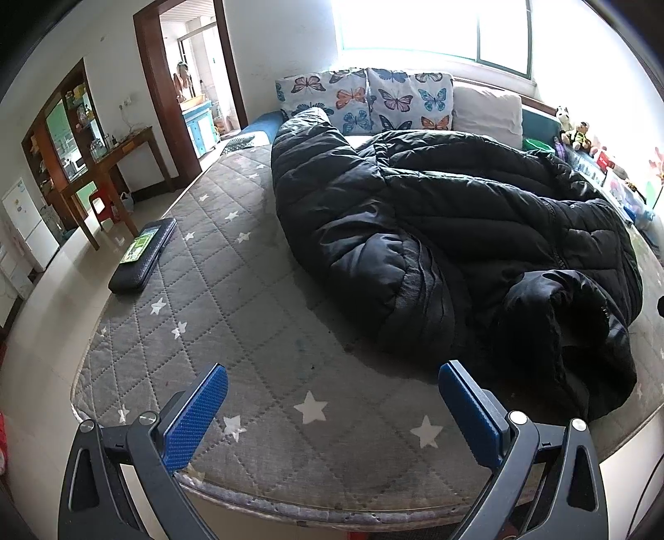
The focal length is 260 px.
Q1. which is deeper the dark flat case at pixel (143,256) or the large black puffer jacket at pixel (456,232)
A1. That's the dark flat case.

Q2. What distance is the grey star-quilted mattress at pixel (233,315) from the camera at? No need to be exact.
A2. Maybe 11 in.

Q3. Please compare the point at (313,164) and the point at (215,195) and say which is nearer to the camera.
A3. Should be the point at (313,164).

Q4. If I'm looking through this camera, how far away is the point at (183,221)? No need to be exact.
A4. That's 18 in.

Q5. What's the spatial distance between the grey star-quilted mattress at pixel (233,315) and the dark flat case at pixel (143,256)? No need to be exact.
A5. Estimated: 10 in.

